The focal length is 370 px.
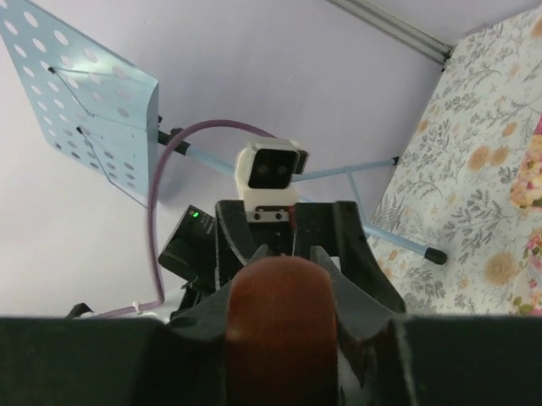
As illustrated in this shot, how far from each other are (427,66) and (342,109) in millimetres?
214

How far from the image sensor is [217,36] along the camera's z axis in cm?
77.1

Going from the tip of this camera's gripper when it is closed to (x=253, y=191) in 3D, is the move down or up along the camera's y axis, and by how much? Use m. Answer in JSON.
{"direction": "up", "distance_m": 0.030}

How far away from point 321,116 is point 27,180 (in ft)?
2.114

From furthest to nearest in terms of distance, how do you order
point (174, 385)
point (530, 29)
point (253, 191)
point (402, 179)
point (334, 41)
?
point (334, 41), point (402, 179), point (530, 29), point (253, 191), point (174, 385)

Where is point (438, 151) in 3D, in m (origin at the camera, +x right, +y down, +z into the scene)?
(0.289, -0.089, 0.615)

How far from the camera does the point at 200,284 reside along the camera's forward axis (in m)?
0.382

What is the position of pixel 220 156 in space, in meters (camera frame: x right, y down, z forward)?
(-0.109, -0.101, 0.814)

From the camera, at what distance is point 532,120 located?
429 millimetres

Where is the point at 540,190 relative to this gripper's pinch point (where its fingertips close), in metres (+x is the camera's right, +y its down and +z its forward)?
(0.281, -0.033, 0.224)

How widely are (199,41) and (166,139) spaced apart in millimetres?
251

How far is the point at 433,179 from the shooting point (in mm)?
595

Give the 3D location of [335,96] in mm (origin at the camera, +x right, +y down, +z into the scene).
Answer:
(143, -234, 803)

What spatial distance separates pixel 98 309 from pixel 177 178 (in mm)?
357

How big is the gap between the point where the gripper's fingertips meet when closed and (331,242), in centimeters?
17.8

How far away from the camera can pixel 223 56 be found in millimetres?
778

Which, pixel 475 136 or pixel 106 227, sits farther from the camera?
pixel 106 227

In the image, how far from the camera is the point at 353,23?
776mm

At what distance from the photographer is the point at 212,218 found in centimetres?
37.3

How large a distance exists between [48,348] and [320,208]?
0.991 ft

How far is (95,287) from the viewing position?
0.852 metres

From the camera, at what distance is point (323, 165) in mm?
828

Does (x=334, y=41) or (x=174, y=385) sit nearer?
(x=174, y=385)

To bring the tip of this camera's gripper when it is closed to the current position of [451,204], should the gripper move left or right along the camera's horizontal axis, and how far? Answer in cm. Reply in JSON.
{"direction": "right", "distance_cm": 25.5}

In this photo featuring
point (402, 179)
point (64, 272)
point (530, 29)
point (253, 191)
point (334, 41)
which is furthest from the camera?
point (64, 272)

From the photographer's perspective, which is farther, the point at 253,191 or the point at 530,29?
the point at 530,29

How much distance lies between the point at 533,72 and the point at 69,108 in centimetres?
70.8
